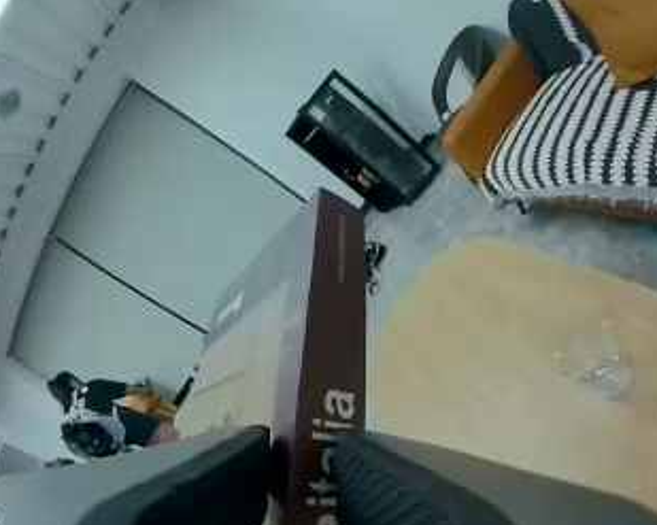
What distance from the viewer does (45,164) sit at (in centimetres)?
250.7

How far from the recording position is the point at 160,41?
8.305 feet

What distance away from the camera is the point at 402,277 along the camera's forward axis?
6.601 ft

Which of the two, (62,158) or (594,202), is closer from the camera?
(594,202)

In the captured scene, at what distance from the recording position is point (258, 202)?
3.24m

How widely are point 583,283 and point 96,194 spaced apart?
3.78 metres

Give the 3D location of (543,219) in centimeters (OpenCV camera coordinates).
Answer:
(94.8, -19.1, 129.3)

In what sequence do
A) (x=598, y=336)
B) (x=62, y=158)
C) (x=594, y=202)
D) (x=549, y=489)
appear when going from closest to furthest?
(x=549, y=489) → (x=598, y=336) → (x=594, y=202) → (x=62, y=158)

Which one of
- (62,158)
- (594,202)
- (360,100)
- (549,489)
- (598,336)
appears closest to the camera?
(549,489)

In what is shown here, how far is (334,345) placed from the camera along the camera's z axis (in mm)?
120

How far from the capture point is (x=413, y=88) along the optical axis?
2.29 m

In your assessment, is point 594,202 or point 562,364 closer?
point 562,364

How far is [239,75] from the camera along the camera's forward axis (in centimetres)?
277.9

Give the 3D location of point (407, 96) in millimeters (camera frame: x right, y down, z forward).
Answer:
(656, -1359, 2473)

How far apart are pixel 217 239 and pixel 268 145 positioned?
1094 millimetres

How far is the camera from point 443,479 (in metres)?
0.08

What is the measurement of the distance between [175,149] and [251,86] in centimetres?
98.5

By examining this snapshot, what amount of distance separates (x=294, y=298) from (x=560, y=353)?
1.824 ft

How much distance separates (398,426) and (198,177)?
10.005 feet

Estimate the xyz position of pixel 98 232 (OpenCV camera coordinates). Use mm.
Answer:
(-2434, -334, 2956)

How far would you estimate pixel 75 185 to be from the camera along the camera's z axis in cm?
278.2

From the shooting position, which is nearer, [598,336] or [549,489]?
[549,489]

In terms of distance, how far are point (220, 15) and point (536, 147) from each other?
309.5 cm
